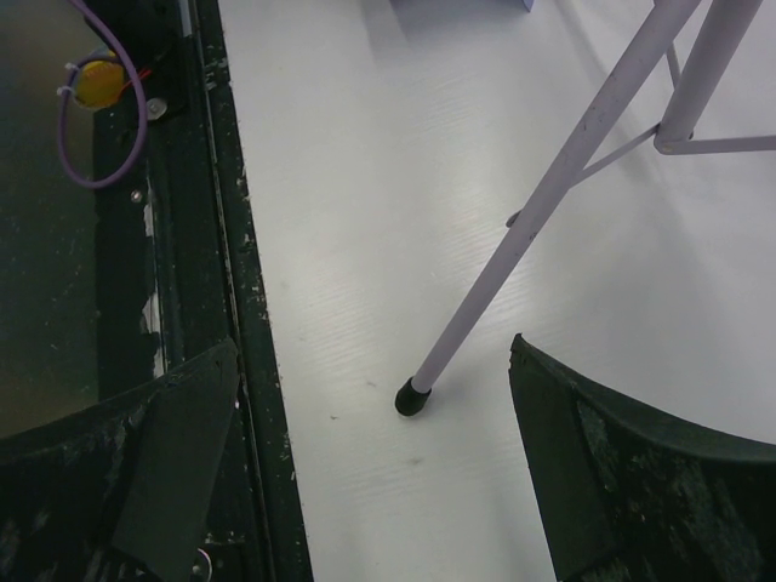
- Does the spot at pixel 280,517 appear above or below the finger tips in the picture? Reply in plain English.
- The spot at pixel 280,517 appears below the finger tips in the picture.
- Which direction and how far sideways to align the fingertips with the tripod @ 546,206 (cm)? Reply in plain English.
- In the left-right direction, the tripod @ 546,206 is displaced from the claw by 7.9 cm right.
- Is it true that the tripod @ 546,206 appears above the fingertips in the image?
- Yes.
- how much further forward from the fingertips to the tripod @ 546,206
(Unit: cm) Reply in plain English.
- Only counting the approach direction, the tripod @ 546,206 is forward of the fingertip plane by 9.3 cm.
